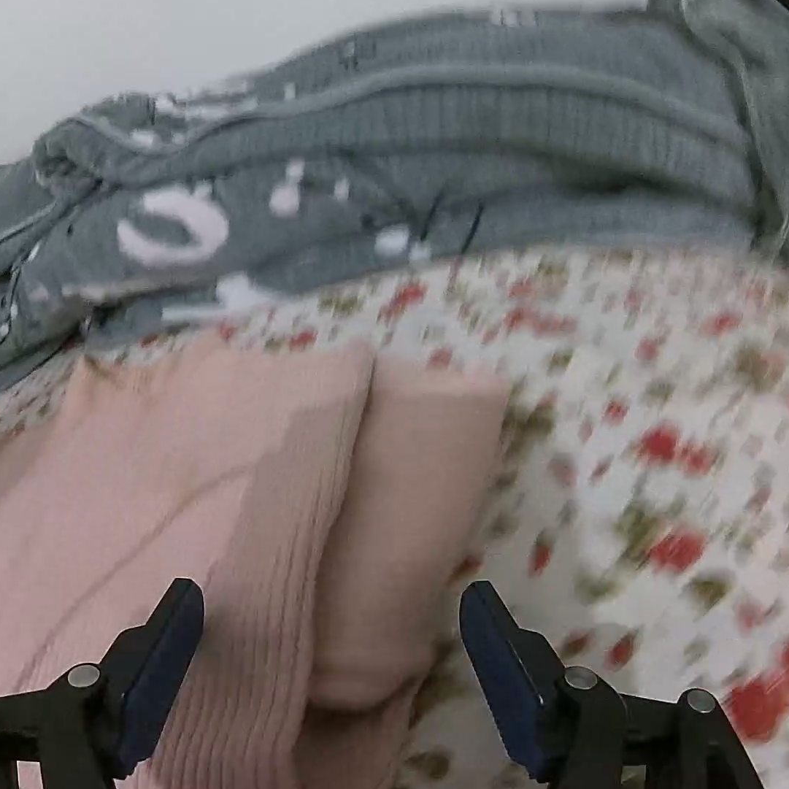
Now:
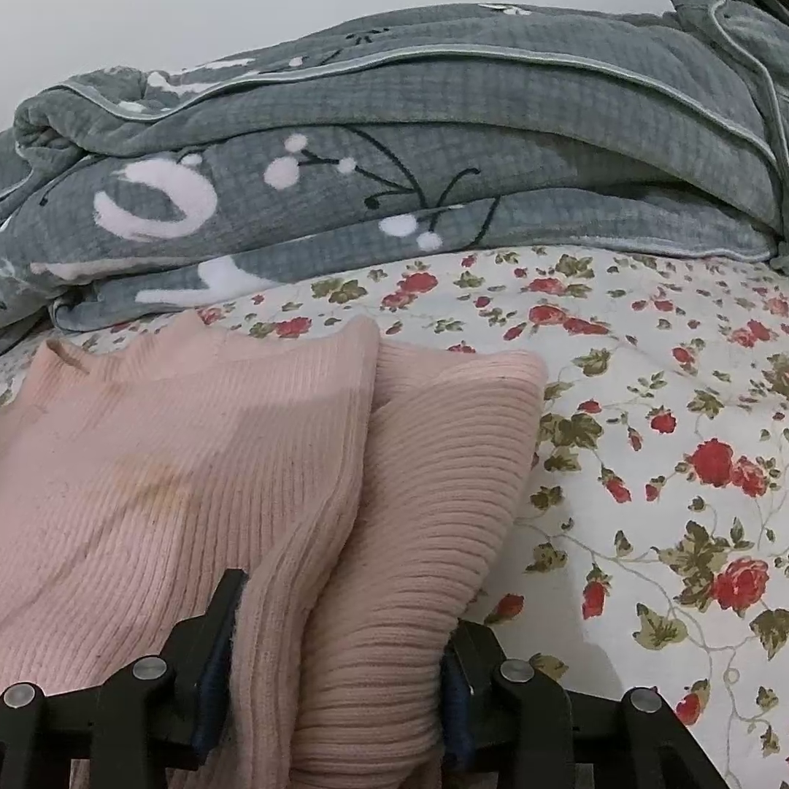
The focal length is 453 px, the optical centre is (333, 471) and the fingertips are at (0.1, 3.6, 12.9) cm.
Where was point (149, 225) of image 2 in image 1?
[169, 251]
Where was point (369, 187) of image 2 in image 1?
[363, 207]
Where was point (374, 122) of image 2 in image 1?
[362, 148]
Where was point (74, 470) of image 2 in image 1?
[114, 475]
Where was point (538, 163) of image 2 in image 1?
[514, 175]
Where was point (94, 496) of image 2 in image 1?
[134, 499]
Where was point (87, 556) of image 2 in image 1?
[135, 551]
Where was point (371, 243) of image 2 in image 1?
[368, 258]
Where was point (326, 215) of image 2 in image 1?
[326, 235]
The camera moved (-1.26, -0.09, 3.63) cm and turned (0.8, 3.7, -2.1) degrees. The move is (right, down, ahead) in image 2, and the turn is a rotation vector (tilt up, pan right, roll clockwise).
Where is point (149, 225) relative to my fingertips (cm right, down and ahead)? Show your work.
In image 1: (169, 251)
Lens distortion: too large to triangulate
Depth by eye ≈ 25.5 cm
Right of the camera ≈ -12.4 cm
Down from the camera ≈ -16.6 cm
Offset = (right, down, depth) - fingertips = (-12.4, -16.6, 25.5) - (0.1, 3.6, 12.9) = (-12.5, -20.2, 12.6) cm
Between the fingers? no
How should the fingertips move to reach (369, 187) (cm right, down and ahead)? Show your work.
In image 1: (363, 207)
Lens distortion: too large to triangulate
Depth by eye ≈ 23.2 cm
Right of the camera ≈ 2.2 cm
Down from the camera ≈ -17.1 cm
Offset = (right, down, depth) - fingertips = (2.2, -17.1, 23.2) - (0.1, 3.6, 12.9) = (2.1, -20.7, 10.3) cm
Between the fingers? no
